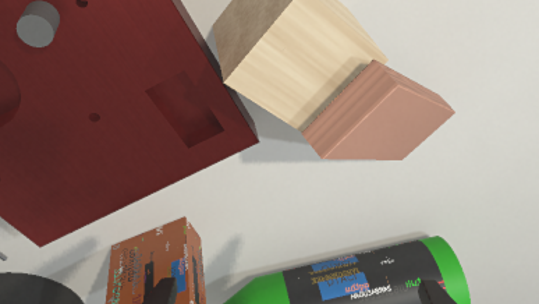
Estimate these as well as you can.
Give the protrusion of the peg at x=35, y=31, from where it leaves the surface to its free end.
around 1.5 cm

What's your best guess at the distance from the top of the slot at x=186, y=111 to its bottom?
around 1.3 cm

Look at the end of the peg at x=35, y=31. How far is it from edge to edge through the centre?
around 1.3 cm

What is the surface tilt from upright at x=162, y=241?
around 0 deg

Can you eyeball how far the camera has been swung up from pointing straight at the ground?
around 39 deg

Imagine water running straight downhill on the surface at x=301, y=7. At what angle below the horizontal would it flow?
around 0 deg

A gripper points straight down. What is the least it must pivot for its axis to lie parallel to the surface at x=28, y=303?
around 0 deg

